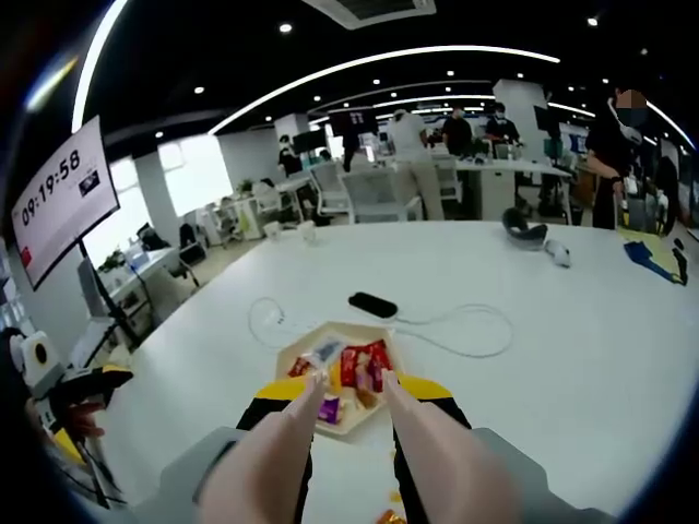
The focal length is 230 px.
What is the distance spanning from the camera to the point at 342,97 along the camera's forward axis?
15.151 ft

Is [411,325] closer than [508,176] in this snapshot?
Yes

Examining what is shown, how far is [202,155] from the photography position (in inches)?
158.12

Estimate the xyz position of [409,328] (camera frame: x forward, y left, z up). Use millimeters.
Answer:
(411, -102, -107)

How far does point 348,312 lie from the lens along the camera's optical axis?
0.487m

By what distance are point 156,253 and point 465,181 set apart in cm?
371.5

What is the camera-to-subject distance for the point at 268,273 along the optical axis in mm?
742

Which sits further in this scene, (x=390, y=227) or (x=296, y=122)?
(x=296, y=122)

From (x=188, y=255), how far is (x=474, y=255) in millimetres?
2433

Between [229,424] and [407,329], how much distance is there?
361 mm

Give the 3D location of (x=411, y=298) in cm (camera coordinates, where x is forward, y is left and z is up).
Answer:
(48.5, -12.3, -6.1)

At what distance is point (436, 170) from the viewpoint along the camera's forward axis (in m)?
2.012

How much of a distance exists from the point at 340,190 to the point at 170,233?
12.855 feet

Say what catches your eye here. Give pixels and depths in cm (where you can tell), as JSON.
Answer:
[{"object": "tray", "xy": [296, 352], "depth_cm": 38.3}, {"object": "wall screen", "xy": [60, 197]}, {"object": "white cable", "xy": [475, 356]}]

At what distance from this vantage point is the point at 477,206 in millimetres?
2339

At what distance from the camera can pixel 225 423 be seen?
28.0cm

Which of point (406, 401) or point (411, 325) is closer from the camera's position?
point (406, 401)

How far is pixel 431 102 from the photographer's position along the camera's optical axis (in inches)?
185.30
